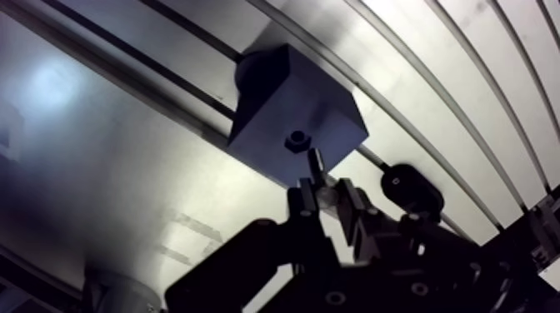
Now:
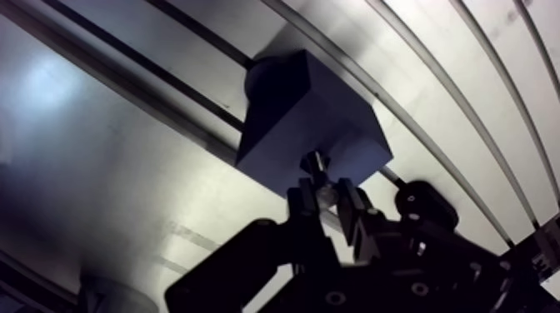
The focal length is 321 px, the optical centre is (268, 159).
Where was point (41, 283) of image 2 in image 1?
[46, 280]
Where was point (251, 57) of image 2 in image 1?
[240, 52]
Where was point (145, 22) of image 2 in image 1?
[145, 24]
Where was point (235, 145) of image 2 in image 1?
[227, 132]
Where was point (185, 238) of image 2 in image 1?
[184, 225]
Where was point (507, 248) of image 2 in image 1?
[497, 232]
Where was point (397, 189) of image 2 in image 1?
[383, 172]
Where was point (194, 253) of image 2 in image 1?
[194, 240]
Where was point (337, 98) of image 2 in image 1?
[316, 84]
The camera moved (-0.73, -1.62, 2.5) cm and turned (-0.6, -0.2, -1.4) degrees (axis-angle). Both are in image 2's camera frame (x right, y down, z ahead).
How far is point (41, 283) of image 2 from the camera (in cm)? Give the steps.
Match in image 1: (46, 280)
Lens distortion: too large to triangulate
Estimated depth ≈ 48.2 cm
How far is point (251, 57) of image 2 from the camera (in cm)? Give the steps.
Match in image 1: (240, 52)
Lens distortion: too large to triangulate
Estimated depth ≈ 23.2 cm
